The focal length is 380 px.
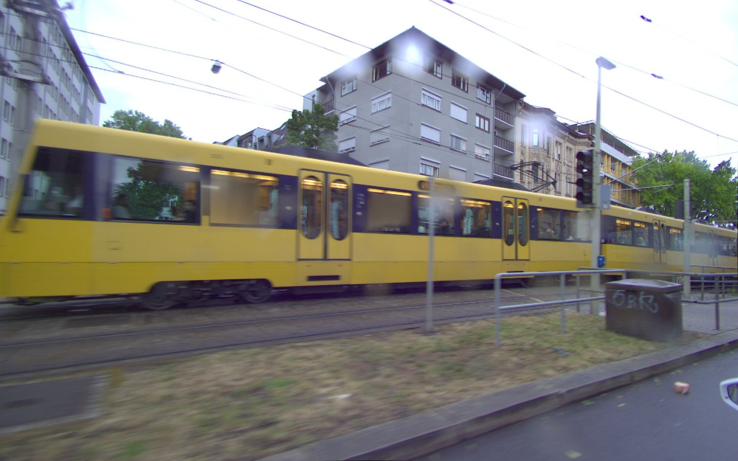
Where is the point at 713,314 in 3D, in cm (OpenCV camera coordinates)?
(679, 155, 751)

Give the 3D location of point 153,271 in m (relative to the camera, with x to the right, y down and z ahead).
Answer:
(-4.21, 0.70, 7.30)

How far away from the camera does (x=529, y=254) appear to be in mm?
13556

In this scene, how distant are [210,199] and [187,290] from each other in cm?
187

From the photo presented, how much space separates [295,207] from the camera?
8.90m

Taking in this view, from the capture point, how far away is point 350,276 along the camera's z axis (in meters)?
9.66

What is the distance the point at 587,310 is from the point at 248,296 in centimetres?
731

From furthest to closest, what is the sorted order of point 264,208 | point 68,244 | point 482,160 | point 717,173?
point 717,173 → point 482,160 → point 264,208 → point 68,244

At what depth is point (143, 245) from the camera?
724cm

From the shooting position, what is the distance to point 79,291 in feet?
22.1

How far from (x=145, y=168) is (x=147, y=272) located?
325 cm

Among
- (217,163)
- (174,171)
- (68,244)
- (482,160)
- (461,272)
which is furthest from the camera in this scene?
(482,160)

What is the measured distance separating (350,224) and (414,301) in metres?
2.81

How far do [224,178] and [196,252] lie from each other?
314cm

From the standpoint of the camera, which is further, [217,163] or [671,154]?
[671,154]

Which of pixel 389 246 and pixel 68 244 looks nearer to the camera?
pixel 68 244

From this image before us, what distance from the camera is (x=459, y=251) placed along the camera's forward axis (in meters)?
11.7

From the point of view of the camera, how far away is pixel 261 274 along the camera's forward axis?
27.7 feet

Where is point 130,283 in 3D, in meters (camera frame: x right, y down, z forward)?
(-4.56, 0.90, 7.13)

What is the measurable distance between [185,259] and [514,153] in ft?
126

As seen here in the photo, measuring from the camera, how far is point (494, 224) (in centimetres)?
1262

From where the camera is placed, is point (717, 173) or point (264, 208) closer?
point (264, 208)

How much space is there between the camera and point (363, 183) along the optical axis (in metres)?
9.92
